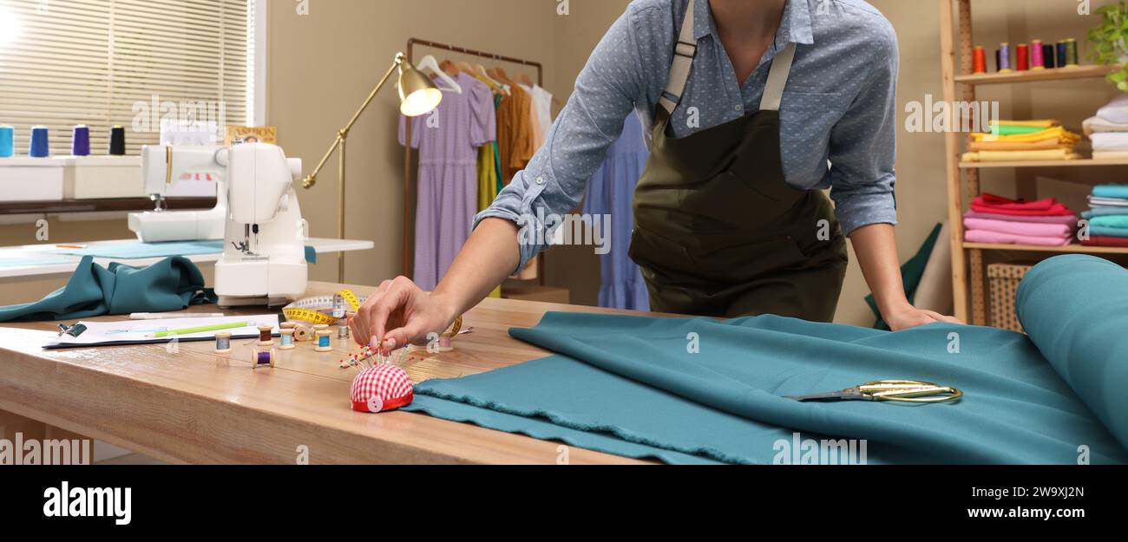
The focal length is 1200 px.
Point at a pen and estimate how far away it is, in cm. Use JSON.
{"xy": [203, 329], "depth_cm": 172.1}
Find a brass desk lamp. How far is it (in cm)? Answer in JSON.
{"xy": [409, 105], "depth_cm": 309.3}
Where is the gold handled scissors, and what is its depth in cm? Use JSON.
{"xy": [886, 394], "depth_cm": 135.3}
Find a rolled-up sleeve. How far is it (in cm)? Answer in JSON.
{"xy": [573, 142], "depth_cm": 181.4}
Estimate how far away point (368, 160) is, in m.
4.108
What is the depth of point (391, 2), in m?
4.199
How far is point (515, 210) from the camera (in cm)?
175.9
